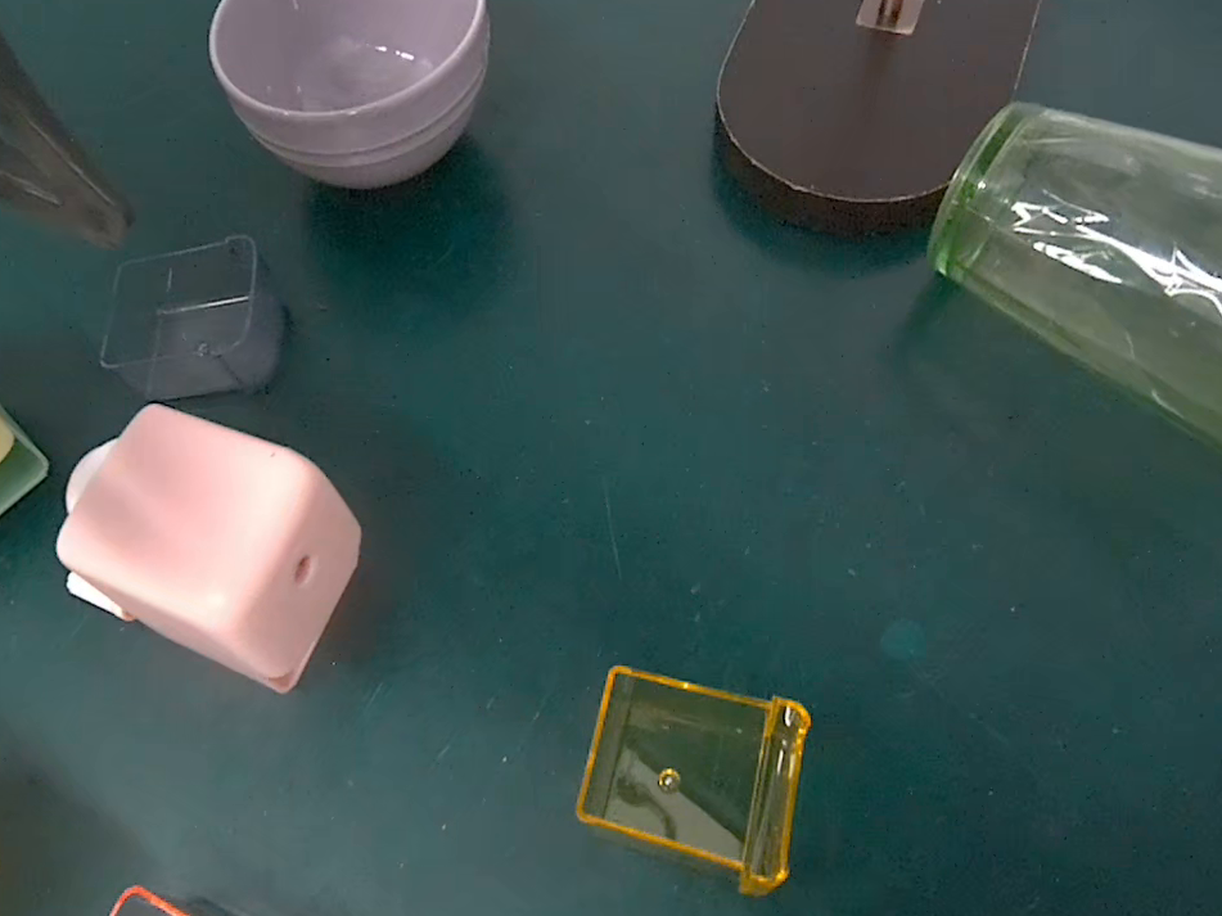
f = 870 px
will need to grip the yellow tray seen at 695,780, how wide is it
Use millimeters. 65 millimeters
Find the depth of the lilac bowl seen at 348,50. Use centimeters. 40.2 centimeters
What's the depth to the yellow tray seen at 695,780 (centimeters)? 27.5 centimeters
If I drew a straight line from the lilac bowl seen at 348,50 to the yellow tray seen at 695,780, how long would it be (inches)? 13.2 inches
